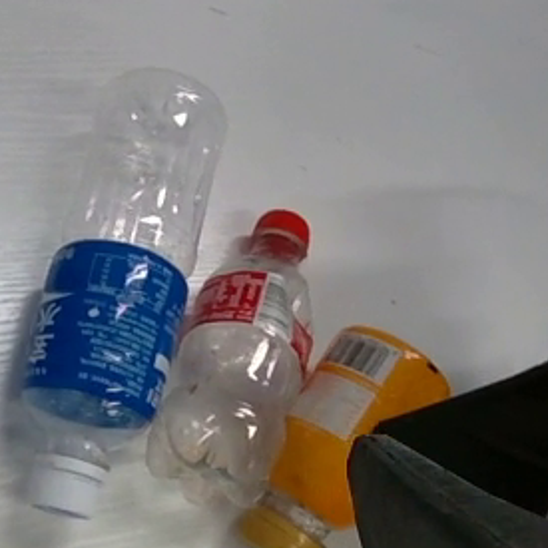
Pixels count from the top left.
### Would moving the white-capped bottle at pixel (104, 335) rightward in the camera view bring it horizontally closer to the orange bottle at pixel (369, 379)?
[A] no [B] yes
B

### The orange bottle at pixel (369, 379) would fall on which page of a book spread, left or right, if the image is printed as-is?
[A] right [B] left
A

